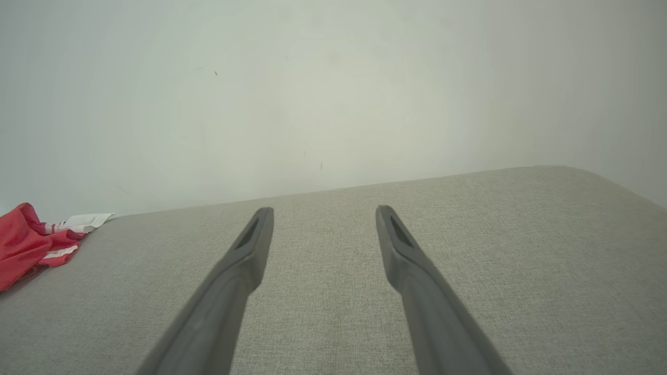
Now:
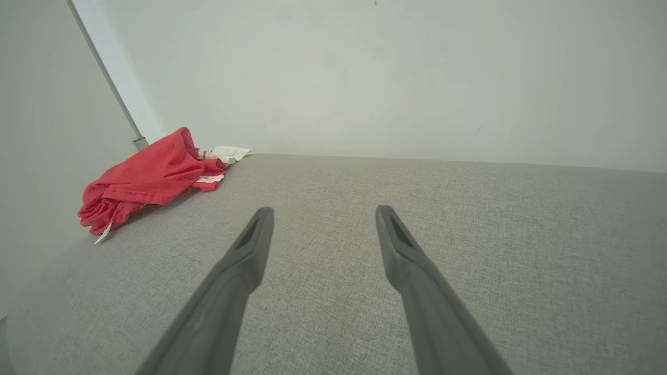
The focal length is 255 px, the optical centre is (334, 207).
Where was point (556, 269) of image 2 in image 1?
[334, 262]
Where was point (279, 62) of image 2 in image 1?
[135, 127]
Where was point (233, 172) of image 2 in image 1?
[89, 240]
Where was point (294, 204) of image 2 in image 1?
[147, 260]
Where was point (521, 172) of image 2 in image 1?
[335, 198]
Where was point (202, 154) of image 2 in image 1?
[50, 228]
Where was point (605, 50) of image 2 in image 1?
[383, 105]
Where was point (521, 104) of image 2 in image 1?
[343, 147]
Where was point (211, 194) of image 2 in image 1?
[62, 268]
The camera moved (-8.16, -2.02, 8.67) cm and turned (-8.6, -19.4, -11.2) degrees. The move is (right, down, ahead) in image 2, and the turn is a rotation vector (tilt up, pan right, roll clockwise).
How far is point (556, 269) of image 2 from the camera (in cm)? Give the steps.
Match in image 1: (334, 262)
Lens distortion: small
Without the rotation = (334, 262) rotated by (8.6, 19.4, 11.2) degrees = (415, 232)
Disparity in x = 415 - 556 = -141 px
Pixels from centre = 415 - 334 = 81 px
Depth = (focal length * move right - pixels from centre * move ahead) / disparity = (255 * (-8.16) - 81 * 8.67) / (-141) = (-2080.8 - 702.27) / (-141) = -2783.07 / (-141) = 19.7 cm
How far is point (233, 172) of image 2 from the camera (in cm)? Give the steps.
Match in image 1: (89, 240)
Lens distortion: too large to triangulate
Estimated depth ~ 50.6 cm
